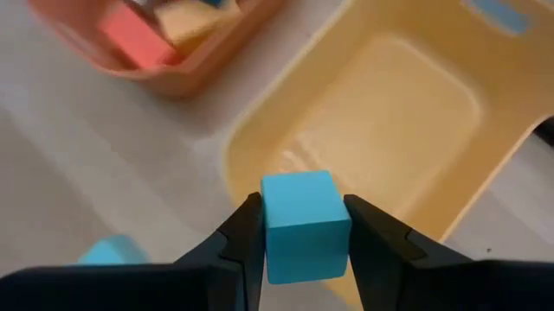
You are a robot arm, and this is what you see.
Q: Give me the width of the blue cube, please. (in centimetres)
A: 2.8 centimeters
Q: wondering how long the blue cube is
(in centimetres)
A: 3.9 centimeters
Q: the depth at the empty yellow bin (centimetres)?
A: 22.7 centimeters
